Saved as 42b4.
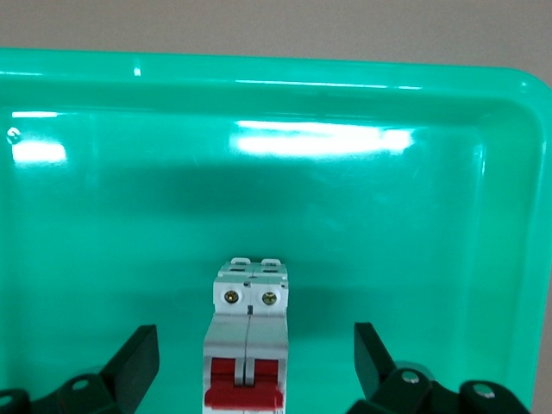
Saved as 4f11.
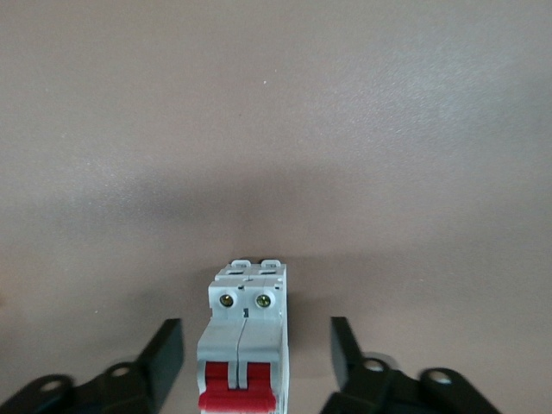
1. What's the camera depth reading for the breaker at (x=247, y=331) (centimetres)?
About 15.1 cm.
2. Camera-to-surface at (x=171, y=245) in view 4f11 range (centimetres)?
About 20.2 cm.
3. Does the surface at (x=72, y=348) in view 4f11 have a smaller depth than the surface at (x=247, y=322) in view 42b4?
No.
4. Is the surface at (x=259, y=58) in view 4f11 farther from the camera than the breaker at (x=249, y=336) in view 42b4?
Yes.
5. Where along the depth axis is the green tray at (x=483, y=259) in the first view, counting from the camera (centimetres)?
About 19.2 cm.
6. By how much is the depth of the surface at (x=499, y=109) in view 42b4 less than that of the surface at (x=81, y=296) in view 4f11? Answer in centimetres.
4.6 cm.
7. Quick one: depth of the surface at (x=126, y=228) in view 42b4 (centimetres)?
About 19.6 cm.
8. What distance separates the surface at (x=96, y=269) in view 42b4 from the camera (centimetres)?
About 19.9 cm.
